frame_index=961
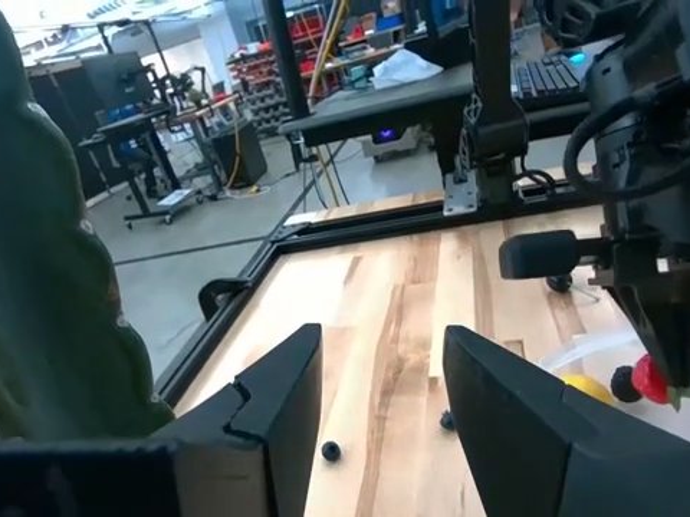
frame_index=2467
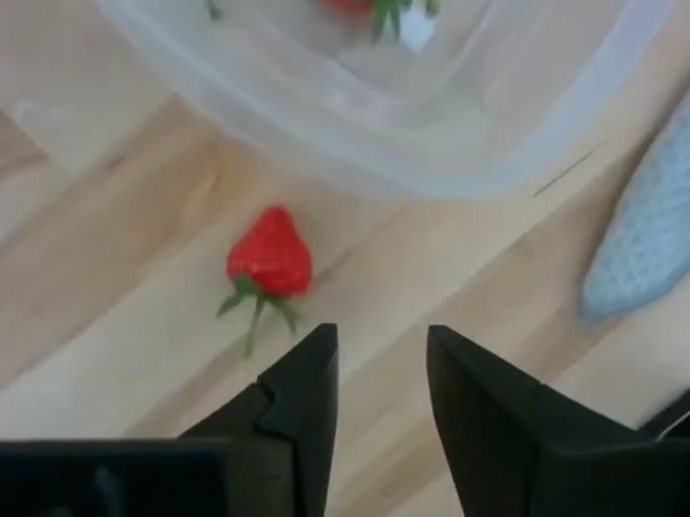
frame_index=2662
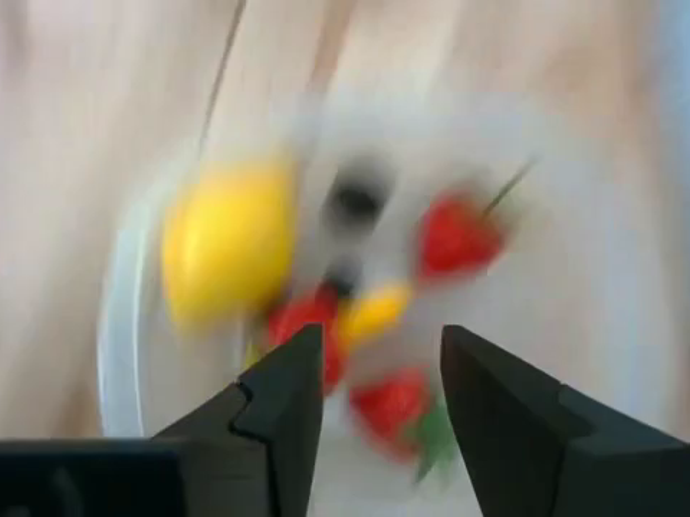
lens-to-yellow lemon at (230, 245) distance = 0.126 meters
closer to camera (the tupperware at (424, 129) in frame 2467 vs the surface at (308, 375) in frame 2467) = The surface at (308, 375) in frame 2467
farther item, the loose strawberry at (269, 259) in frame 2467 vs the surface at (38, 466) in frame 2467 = The loose strawberry at (269, 259) in frame 2467
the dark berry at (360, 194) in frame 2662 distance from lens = 0.172 meters
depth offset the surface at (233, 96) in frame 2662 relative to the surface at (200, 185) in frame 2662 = 0.042 meters
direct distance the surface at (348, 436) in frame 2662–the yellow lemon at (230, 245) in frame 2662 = 0.092 meters
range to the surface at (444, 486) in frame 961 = 0.425 meters
